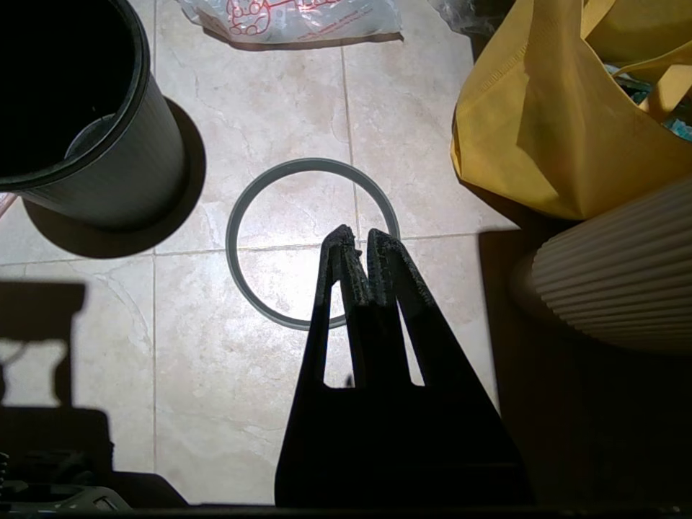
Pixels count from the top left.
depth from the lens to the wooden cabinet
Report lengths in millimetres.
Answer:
I don't see any wooden cabinet in this image.
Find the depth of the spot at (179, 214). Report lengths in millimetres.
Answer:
It's about 688 millimeters away.
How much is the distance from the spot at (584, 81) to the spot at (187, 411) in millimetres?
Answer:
My estimate is 612 millimeters.
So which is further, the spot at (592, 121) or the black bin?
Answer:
It's the black bin.
